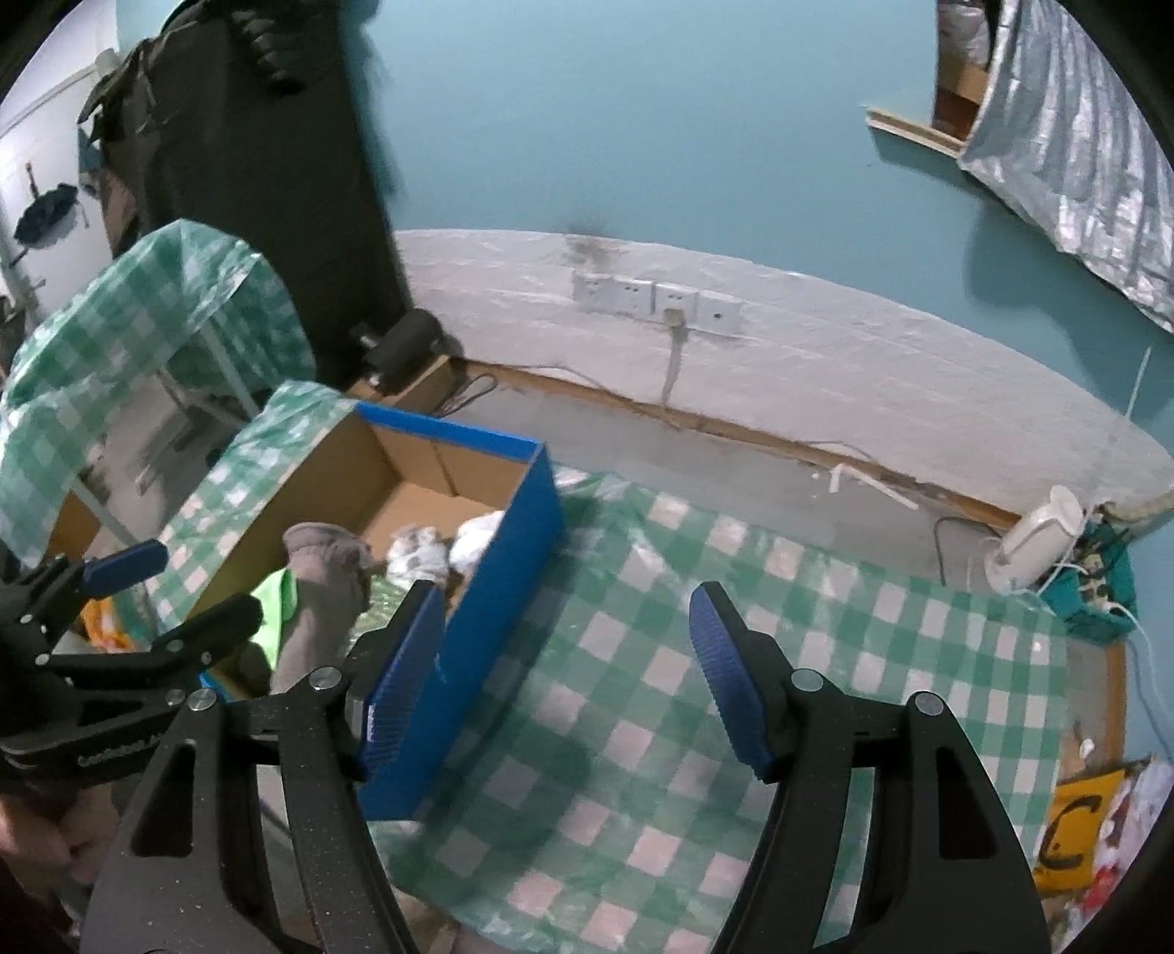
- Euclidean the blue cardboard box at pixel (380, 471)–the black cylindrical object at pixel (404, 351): 620 mm
